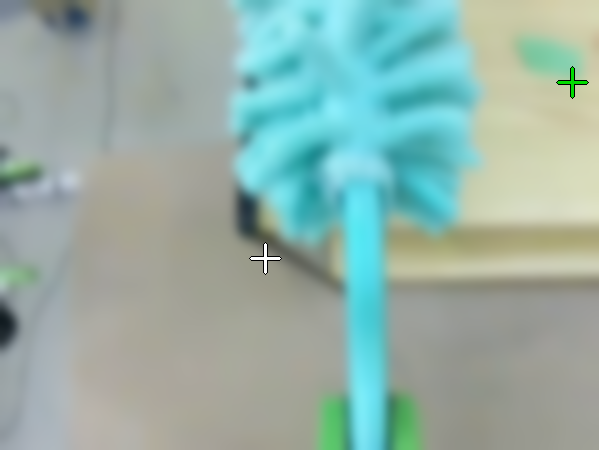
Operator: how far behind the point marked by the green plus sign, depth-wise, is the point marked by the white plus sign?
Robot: 41.3 cm
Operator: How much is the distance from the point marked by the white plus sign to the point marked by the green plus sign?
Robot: 46.2 cm
